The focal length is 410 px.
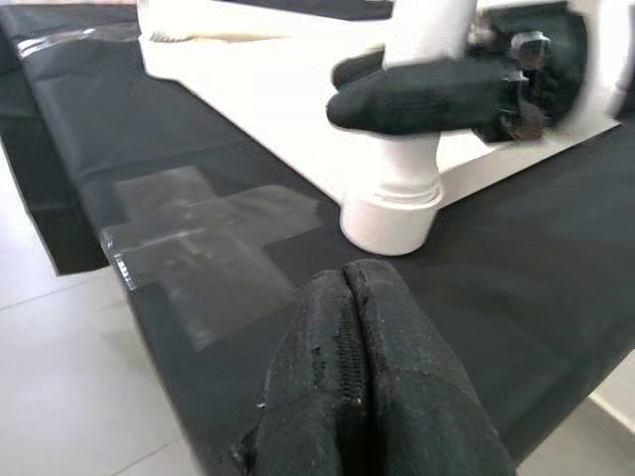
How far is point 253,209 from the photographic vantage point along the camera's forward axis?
25.6 cm

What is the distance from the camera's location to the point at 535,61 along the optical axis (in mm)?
157

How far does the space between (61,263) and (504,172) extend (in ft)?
2.903

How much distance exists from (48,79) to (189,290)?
32.6 cm

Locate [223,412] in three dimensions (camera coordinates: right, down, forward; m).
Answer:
(-0.038, 0.065, 0.154)

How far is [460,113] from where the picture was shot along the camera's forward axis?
6.33 inches

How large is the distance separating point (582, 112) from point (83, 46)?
528 mm

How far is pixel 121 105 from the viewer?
355 millimetres

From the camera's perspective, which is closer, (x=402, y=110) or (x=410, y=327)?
(x=410, y=327)

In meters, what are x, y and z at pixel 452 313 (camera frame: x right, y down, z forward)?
(0.065, 0.037, 0.206)

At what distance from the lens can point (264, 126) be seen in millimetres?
316

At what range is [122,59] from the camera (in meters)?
0.444

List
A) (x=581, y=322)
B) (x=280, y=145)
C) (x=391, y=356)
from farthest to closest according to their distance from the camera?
1. (x=280, y=145)
2. (x=581, y=322)
3. (x=391, y=356)

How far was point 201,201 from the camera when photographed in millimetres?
257

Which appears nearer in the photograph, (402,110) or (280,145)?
(402,110)

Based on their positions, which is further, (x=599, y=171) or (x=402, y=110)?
(x=599, y=171)

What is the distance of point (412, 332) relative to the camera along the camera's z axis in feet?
0.219

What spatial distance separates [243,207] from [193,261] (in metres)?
0.056

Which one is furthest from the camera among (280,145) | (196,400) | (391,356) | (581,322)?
(280,145)

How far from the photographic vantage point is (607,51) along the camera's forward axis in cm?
15.3

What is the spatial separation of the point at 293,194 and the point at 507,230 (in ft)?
0.476

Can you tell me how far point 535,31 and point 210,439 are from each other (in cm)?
20.0

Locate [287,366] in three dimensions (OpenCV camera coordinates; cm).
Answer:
(-0.6, 2.1, 6.9)
